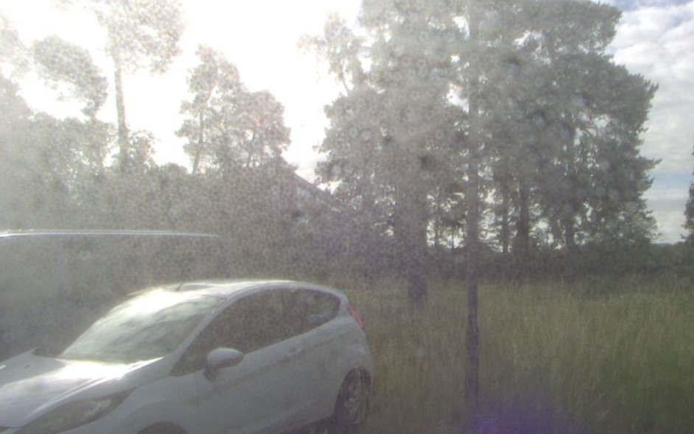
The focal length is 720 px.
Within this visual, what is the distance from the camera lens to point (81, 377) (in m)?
4.80

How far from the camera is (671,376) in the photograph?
6636 mm

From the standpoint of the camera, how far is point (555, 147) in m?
45.3

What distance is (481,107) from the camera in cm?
555

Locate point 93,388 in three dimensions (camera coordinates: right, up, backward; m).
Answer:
(-1.59, -1.04, -4.59)

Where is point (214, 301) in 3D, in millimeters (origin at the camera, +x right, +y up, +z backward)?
(-1037, -642, -5729)

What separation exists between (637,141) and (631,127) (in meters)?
1.01

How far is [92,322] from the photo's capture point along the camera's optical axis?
6.06 metres

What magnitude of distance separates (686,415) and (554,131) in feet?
137

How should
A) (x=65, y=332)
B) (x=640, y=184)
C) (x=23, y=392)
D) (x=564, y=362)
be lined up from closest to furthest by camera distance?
(x=23, y=392) < (x=564, y=362) < (x=65, y=332) < (x=640, y=184)

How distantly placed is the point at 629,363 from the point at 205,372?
12.8ft

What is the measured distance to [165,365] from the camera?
16.3 feet

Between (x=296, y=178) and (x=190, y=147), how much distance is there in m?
11.3

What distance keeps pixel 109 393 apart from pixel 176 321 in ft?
7.58

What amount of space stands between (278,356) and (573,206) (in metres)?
43.9

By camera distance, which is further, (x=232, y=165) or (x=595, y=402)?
(x=232, y=165)

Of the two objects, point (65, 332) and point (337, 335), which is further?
point (337, 335)

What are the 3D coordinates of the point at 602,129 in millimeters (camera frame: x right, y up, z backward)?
(17284, 5702, -48307)

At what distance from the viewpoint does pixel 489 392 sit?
17.0 feet

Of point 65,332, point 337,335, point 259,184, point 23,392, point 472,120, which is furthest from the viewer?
point 259,184

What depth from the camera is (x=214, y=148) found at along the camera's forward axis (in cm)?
7166

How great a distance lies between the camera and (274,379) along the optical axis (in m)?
5.72
